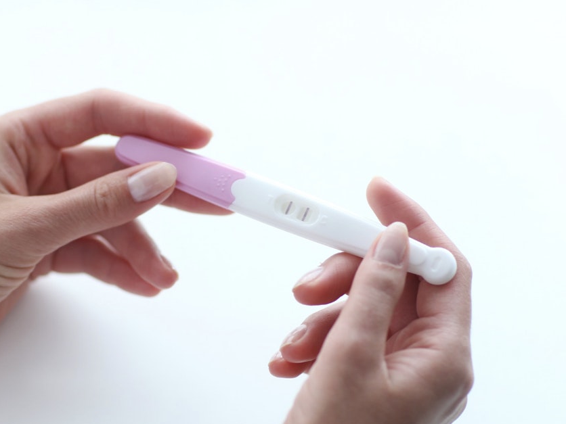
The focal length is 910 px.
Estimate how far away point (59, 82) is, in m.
0.448
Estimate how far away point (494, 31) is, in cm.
45.8
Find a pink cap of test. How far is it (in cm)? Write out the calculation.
Pixel: (186, 167)
Opposite edges: (119, 141), (233, 195)
Apparent size = √((233 − 119)² + (195 − 141)²) = 126 px
True size ≈ 4.9 cm
Depth = focal length × true size ÷ apparent size = 910 × 4.9 ÷ 126 = 35.4 cm
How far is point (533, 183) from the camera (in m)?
0.411
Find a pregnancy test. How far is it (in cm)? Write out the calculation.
Pixel: (279, 205)
Opposite edges: (118, 144), (454, 273)
Apparent size = √((454 − 118)² + (273 − 144)²) = 360 px
True size ≈ 13.4 cm
Depth = focal length × true size ÷ apparent size = 910 × 13.4 ÷ 360 = 33.9 cm
